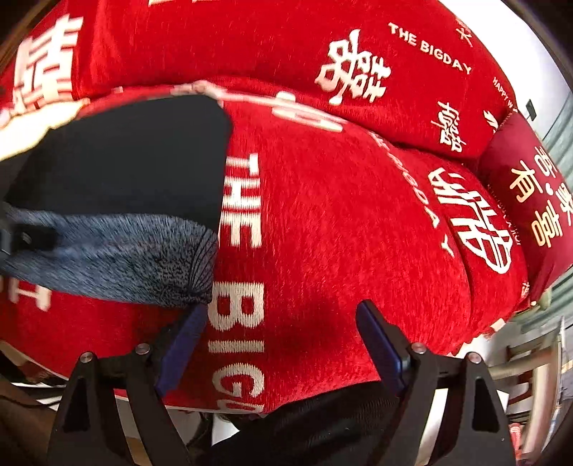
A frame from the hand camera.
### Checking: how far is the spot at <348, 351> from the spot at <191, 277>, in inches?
~5.0 in

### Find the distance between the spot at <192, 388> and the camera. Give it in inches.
~5.1 in

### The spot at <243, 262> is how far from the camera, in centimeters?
~15.6 cm

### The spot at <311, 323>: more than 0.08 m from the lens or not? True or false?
true

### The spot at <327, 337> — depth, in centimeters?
~15.2 cm

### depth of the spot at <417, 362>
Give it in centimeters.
~6.2 cm

